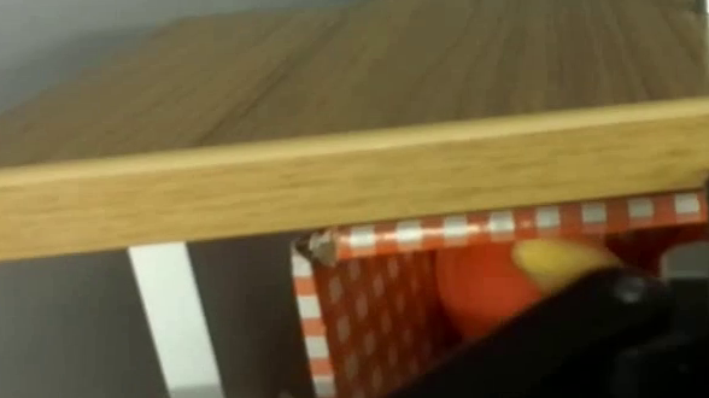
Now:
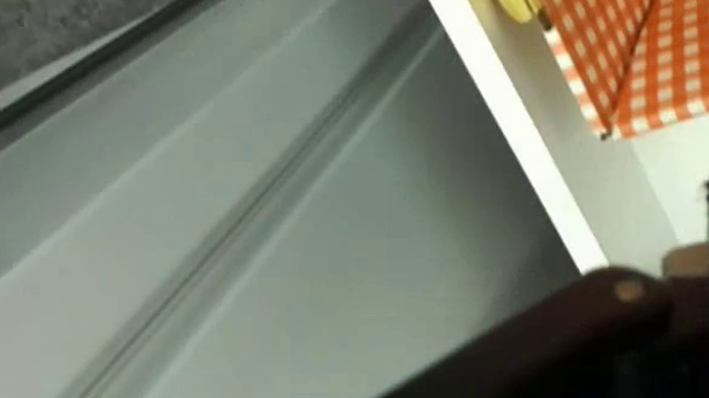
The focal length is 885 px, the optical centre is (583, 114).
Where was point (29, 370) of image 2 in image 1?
out of view
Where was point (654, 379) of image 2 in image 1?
on the gripper
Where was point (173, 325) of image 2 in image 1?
out of view
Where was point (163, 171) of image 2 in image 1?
out of view
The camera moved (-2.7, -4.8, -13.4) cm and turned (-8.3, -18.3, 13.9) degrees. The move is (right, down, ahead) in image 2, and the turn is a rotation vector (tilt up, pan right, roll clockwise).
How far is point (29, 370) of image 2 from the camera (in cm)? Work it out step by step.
Match in image 1: out of view, so can't triangulate
Estimated depth: about 26.9 cm
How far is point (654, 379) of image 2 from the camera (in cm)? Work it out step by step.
Match in image 1: it moves with the camera, so can't triangulate
Estimated depth: about 12.2 cm
